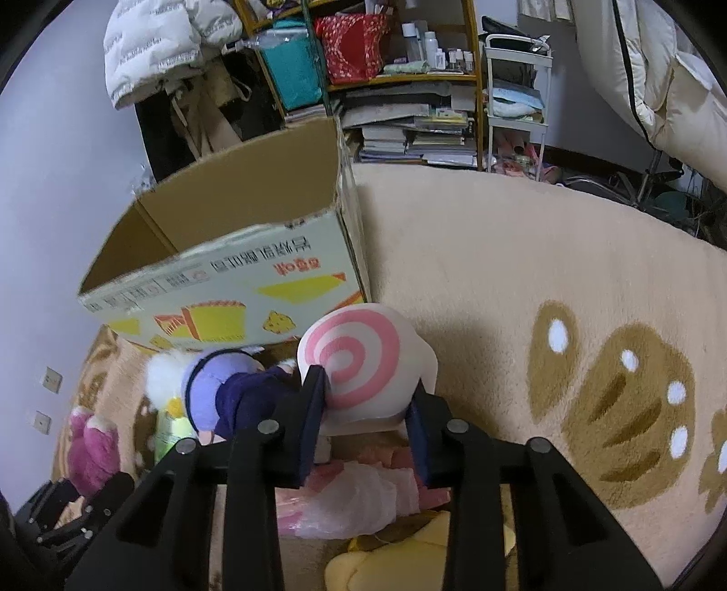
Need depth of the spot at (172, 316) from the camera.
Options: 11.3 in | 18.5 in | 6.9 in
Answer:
6.9 in
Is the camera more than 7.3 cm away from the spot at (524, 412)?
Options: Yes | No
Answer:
Yes
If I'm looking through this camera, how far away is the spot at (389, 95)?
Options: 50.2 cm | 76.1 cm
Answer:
76.1 cm
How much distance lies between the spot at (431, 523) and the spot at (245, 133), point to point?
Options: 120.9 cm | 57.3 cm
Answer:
120.9 cm
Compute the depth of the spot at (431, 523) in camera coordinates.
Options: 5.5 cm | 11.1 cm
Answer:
11.1 cm
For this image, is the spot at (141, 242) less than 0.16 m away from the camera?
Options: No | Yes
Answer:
No
